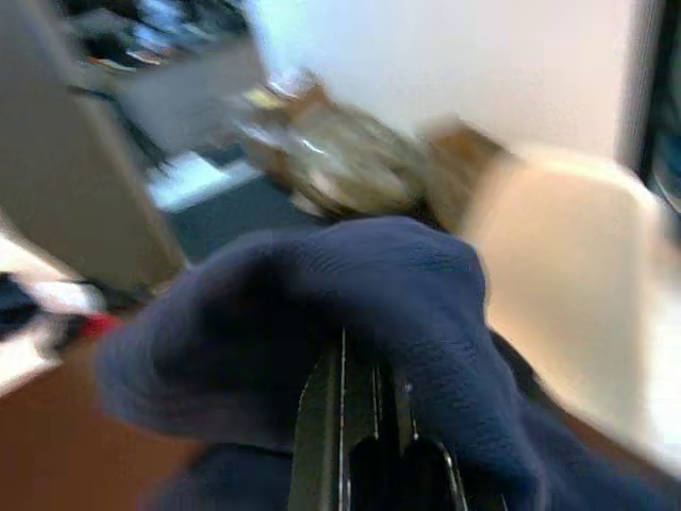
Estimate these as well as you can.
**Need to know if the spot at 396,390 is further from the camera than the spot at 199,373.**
No

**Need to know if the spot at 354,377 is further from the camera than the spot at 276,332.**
No

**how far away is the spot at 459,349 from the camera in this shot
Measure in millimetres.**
79

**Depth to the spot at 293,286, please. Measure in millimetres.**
92

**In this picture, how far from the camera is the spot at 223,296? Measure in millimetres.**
94

